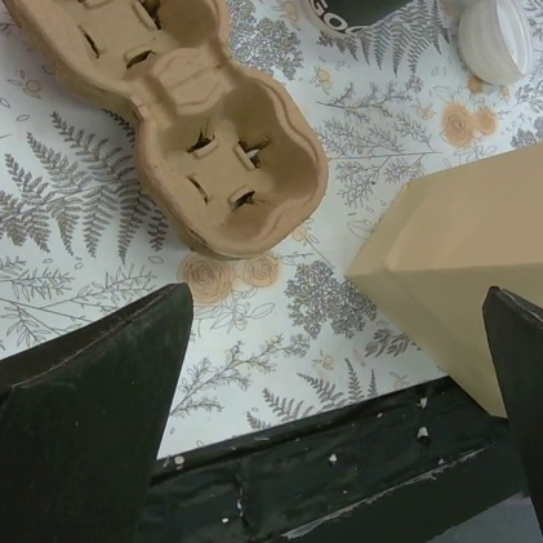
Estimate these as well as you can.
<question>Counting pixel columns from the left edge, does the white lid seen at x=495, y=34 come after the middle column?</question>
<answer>yes</answer>
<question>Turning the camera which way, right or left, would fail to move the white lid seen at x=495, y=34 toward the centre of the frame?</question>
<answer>left</answer>
